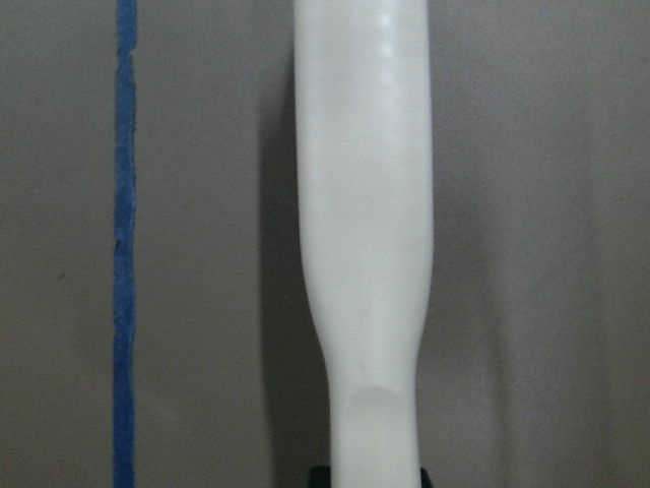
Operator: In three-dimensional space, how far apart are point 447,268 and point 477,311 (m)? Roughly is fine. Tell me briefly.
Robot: Going straight from point 447,268 to point 477,311 covers 0.02 m.
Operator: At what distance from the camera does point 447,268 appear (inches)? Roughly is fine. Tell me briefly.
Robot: From the viewpoint of this photo, point 447,268 is 8 in away.
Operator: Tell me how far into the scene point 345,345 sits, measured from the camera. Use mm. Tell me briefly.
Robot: Point 345,345 is at a depth of 125 mm.
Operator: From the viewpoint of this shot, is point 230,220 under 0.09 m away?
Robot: nope
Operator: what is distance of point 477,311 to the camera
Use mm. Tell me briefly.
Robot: Relative to the camera, point 477,311 sits at a depth of 209 mm.
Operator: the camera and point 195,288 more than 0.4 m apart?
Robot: nope
